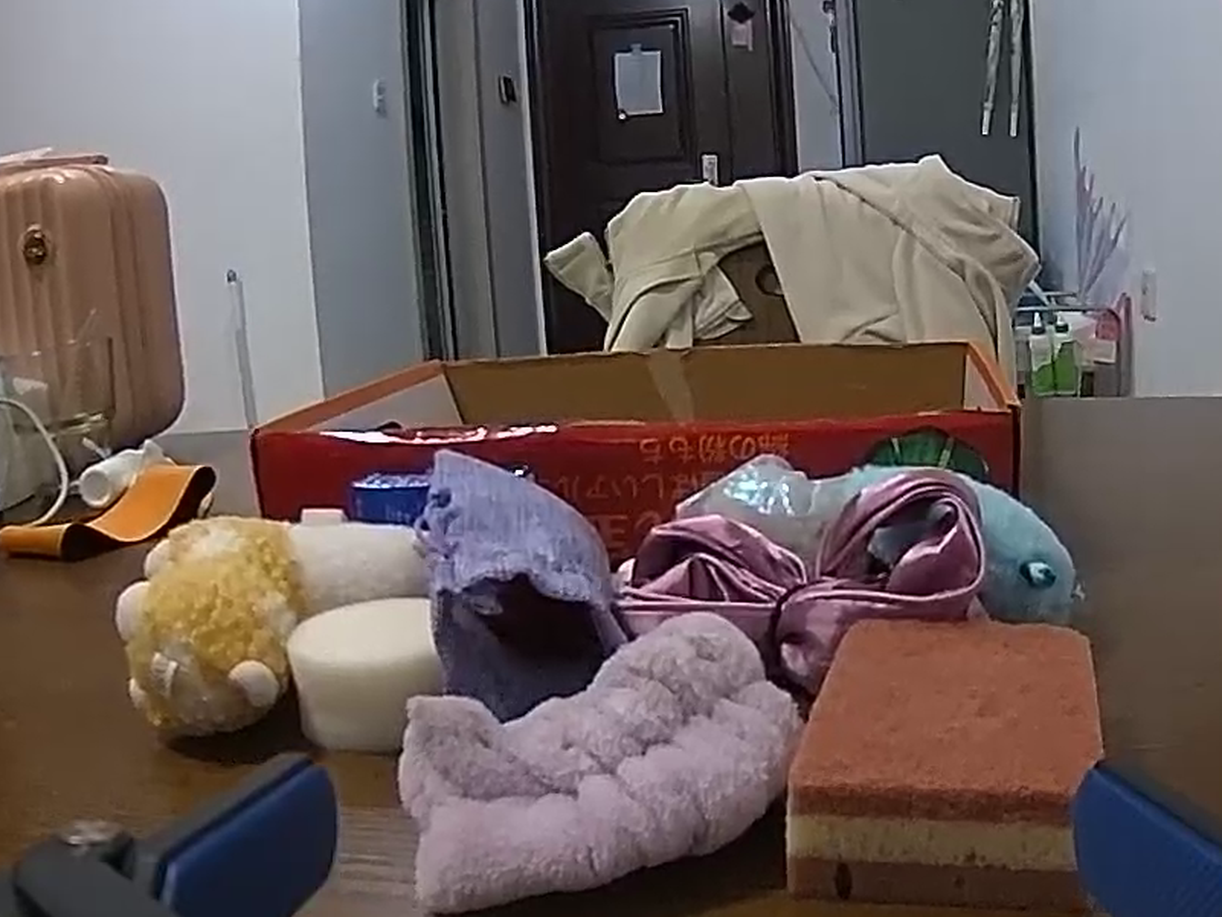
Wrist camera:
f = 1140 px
Operator: Going left to right through the image, is the blue plush the first of the blue plush and the purple knit pouch you would count? Return JSON.
Robot: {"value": "no"}
Operator: Would a robot that believes the purple knit pouch is further right than the yellow plush toy in this view be mistaken? Return JSON.
Robot: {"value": "no"}
Operator: Does moving the white round sponge at [365, 673] a short way to the right in the image take it farther from the layered pink sponge at [952, 757]? Return JSON.
Robot: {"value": "no"}
Operator: In a swap of the white round sponge at [365, 673] and the blue plush, is the blue plush's trip across the image toward the right or left? Return JSON.
Robot: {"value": "left"}
Operator: From the camera's view, is it untrue that the layered pink sponge at [952, 757] is not to the right of the yellow plush toy? Return JSON.
Robot: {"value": "yes"}
